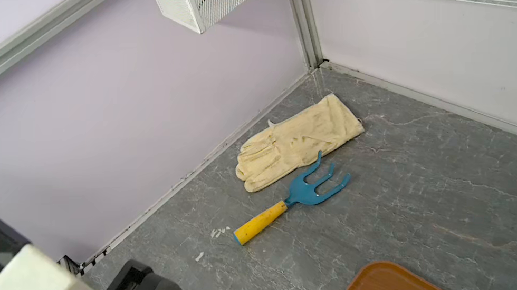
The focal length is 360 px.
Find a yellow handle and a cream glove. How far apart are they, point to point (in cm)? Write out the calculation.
Yellow handle: pixel (248, 231), depth ≈ 60.0 cm
Cream glove: pixel (283, 148), depth ≈ 69.8 cm
Gap in the image plane ≈ 15.6 cm
Depth gap = 69.8 - 60.0 = 9.8 cm
Distance = √(gap in the image plane² + depth gap²) = √(15.6² + 9.8²) = 18.4 cm
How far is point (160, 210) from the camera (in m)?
0.74
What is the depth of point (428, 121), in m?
0.61
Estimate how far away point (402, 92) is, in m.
0.68
